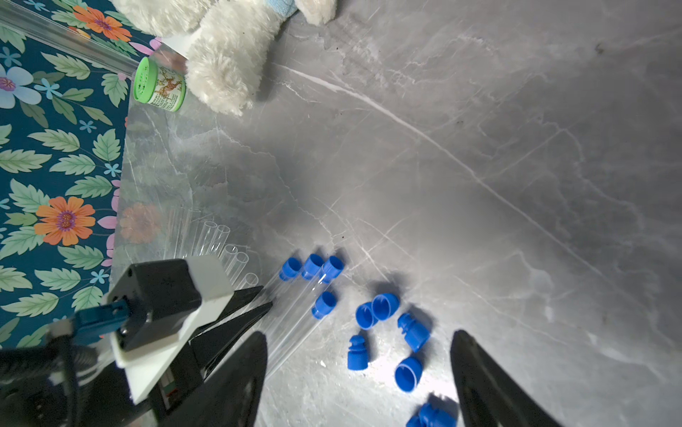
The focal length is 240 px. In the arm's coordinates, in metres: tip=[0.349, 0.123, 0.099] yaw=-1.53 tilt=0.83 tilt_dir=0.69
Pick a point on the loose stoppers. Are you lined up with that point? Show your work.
Loose stoppers: at (407, 373)
Where the gripper would land if lowered straight down: (423, 305)
Gap right in the picture ≈ -0.009 m
Gap up in the picture ≈ -0.040 m
Picture right, in the arm's axes = (cos(yaw), sin(yaw)) = (cos(-1.53), sin(-1.53)) = (0.041, -0.999)
Picture up, in the arm's axes = (-sin(yaw), cos(yaw)) = (0.999, 0.041)
Move = gap right × picture right + gap up × picture up = -0.009 × (0.041, -0.999) + (-0.040) × (0.999, 0.041) = (-0.040, 0.007) m
New position = tip + move = (0.349, 0.123) + (-0.040, 0.007) = (0.309, 0.130) m
Length of the move = √((-0.040)² + 0.007²) = 0.041 m
Lined up (within 0.02 m)? 0.041 ≥ 0.02, so no
